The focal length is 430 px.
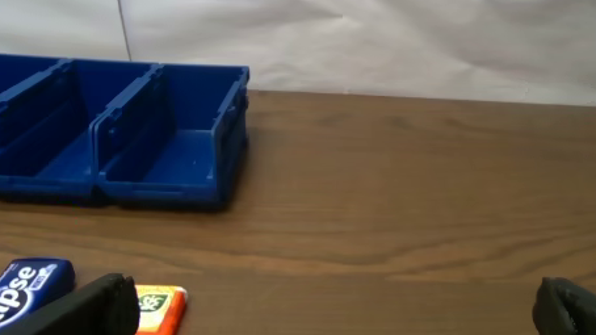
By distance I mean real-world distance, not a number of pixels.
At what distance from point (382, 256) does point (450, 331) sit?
78 millimetres

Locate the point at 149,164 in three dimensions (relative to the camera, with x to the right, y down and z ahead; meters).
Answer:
(-0.146, -0.003, 0.442)

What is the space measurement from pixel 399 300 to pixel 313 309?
0.203ft

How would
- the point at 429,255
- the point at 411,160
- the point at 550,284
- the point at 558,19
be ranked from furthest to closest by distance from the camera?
the point at 558,19
the point at 411,160
the point at 429,255
the point at 550,284

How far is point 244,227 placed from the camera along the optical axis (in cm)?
37.1

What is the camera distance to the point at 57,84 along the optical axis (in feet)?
1.480

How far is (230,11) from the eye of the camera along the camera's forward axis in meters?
0.544

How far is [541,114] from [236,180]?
41.9 cm

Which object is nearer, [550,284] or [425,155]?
[550,284]

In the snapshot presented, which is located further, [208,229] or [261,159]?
[261,159]

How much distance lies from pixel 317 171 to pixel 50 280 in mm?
242

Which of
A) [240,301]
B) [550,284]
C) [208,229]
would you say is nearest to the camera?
[550,284]

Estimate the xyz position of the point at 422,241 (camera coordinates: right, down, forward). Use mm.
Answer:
(104, 62, 355)

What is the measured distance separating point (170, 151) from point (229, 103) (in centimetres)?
11.8

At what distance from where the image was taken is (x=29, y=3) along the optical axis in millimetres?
570

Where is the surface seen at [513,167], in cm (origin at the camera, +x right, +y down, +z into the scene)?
(23.5, 0.0, 44.8)

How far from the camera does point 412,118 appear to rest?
0.541m

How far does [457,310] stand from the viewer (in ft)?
0.966

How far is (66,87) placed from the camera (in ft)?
1.525

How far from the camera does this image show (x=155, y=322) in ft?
0.906

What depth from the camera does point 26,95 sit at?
16.19 inches

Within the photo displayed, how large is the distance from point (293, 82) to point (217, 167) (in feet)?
0.861

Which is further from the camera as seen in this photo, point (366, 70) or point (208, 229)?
point (366, 70)
